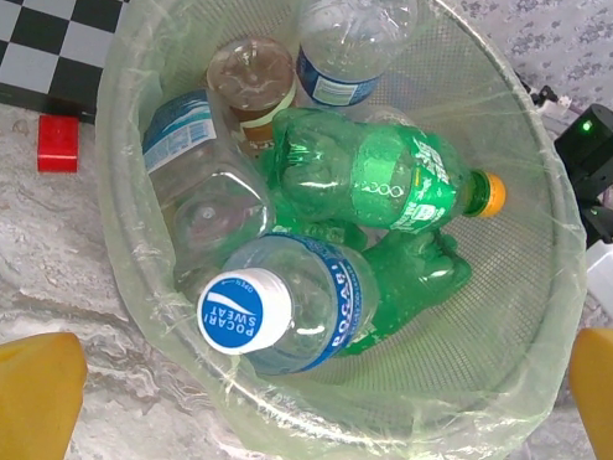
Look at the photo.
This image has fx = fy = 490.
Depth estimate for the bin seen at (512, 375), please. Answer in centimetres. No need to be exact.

24 cm

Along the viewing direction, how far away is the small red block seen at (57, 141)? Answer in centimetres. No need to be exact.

43 cm

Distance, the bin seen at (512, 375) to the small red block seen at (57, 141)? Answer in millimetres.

402 mm

